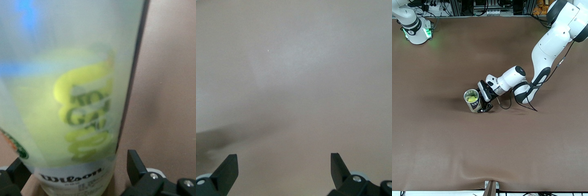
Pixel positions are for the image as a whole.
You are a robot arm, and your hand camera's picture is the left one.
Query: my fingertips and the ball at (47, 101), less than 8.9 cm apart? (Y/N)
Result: N
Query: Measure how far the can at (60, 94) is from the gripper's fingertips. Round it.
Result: Roughly 11 cm
